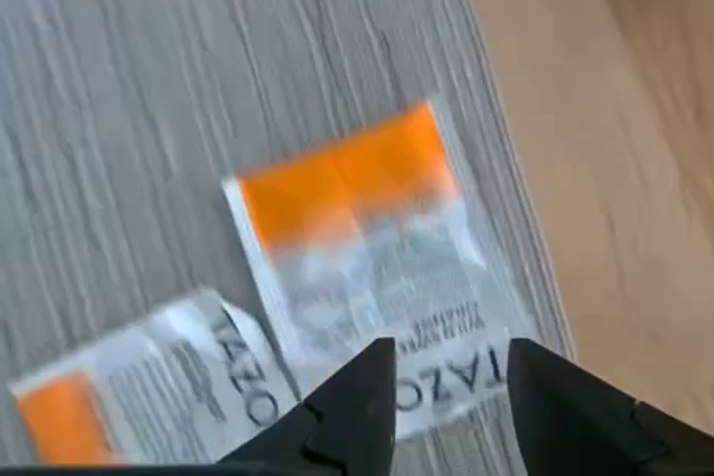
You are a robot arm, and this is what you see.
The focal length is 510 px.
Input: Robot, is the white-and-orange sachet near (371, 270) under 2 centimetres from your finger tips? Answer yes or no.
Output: No.
